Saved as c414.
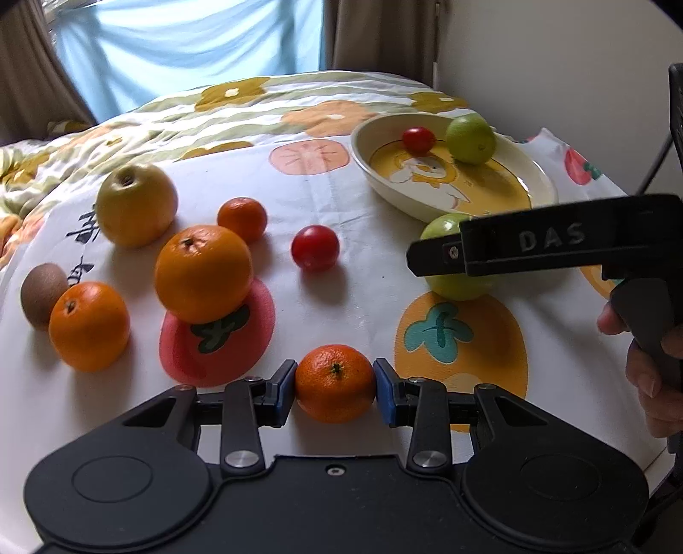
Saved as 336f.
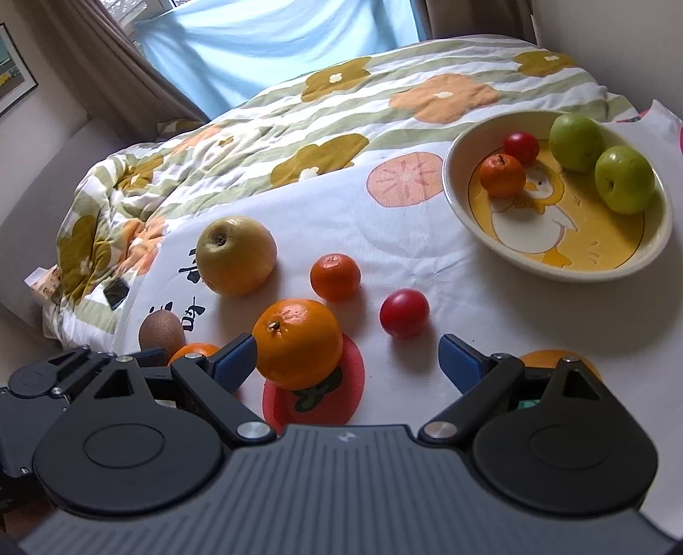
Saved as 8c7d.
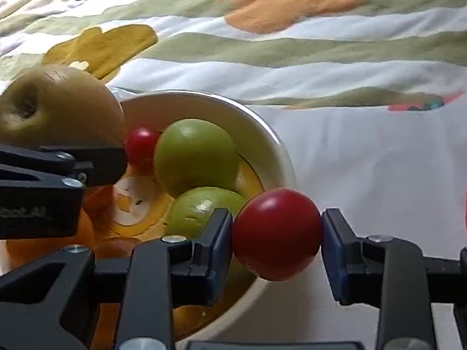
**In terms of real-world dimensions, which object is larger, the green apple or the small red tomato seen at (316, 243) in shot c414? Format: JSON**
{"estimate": "green apple"}

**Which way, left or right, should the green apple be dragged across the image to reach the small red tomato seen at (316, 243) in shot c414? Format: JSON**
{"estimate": "left"}

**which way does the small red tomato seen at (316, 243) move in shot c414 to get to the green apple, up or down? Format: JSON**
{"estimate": "up"}

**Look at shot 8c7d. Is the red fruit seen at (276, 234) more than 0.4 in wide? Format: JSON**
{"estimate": true}

